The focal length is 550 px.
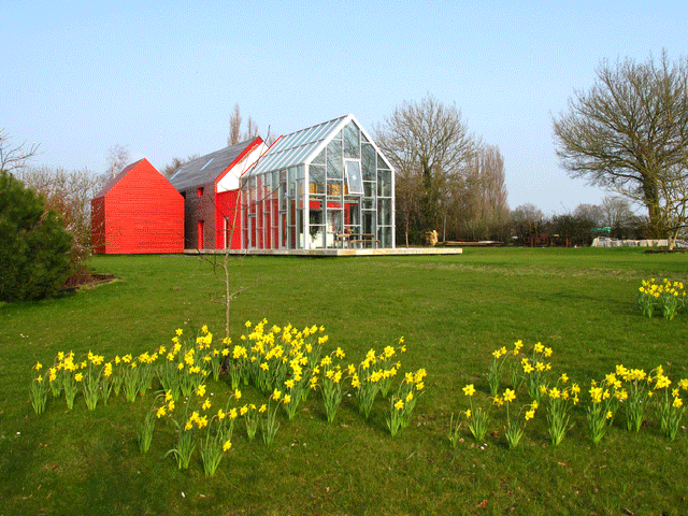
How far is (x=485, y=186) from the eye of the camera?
1920 inches

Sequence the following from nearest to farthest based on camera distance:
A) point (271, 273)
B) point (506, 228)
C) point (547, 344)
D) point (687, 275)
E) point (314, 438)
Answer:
1. point (314, 438)
2. point (547, 344)
3. point (687, 275)
4. point (271, 273)
5. point (506, 228)

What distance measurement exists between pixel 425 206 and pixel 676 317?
3076 centimetres

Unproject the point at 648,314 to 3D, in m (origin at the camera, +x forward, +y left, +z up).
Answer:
(7.23, -4.04, -0.75)

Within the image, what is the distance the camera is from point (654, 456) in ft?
11.8

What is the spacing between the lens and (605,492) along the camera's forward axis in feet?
10.6

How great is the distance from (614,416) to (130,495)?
355 cm

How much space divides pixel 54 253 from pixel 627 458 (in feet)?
35.3

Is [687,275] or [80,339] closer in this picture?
[80,339]

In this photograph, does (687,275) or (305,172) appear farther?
(305,172)

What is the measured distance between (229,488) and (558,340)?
4.37 m

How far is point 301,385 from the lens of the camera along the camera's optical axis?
4.61 metres

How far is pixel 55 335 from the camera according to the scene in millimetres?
7618

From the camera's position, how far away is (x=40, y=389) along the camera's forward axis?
15.3ft

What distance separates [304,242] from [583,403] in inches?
792

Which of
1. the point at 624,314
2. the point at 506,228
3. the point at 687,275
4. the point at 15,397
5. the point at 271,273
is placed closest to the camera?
the point at 15,397

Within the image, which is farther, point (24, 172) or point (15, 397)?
point (24, 172)

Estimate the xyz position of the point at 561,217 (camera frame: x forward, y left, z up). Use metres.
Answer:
(33.11, -13.20, 2.45)

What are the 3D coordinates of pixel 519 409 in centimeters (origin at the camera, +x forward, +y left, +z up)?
(446, -144, -123)

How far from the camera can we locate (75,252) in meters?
13.0

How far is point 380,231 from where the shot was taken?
26.3 metres

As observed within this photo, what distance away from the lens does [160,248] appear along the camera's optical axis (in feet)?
105

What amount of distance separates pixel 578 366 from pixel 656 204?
48.5ft
